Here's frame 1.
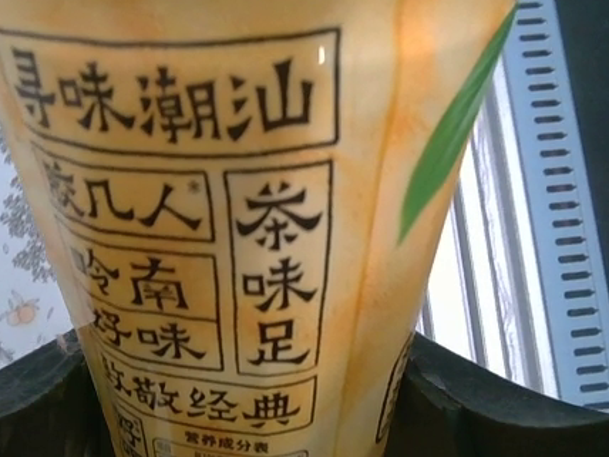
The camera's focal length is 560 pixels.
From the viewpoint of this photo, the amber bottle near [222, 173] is 55 millimeters away.
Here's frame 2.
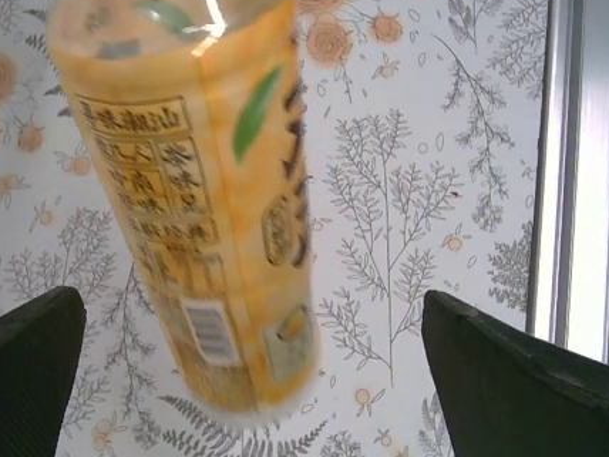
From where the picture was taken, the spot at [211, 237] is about 147 millimeters away.
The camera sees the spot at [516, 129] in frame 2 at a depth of 359 millimeters.
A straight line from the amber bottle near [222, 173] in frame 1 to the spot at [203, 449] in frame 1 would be 44 millimeters long.
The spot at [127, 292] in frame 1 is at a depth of 64 millimeters.
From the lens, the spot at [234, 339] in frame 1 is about 67 millimeters away.
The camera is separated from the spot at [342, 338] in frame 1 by 73 millimeters.
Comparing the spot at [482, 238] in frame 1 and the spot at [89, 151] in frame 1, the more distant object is the spot at [482, 238] in frame 1.
